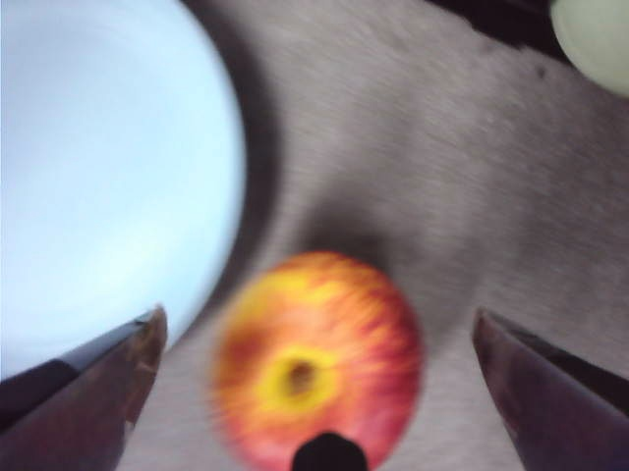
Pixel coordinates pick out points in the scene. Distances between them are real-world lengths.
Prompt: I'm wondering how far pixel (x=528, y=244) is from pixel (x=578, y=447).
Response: About 11.8 cm.

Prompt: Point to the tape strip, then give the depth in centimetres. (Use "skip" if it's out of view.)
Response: skip

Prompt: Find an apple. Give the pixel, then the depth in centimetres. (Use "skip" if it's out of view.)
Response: (x=317, y=360), 12.9 cm

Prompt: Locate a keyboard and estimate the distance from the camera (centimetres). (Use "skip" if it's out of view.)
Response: skip

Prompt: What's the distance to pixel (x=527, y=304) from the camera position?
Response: About 18.6 cm.

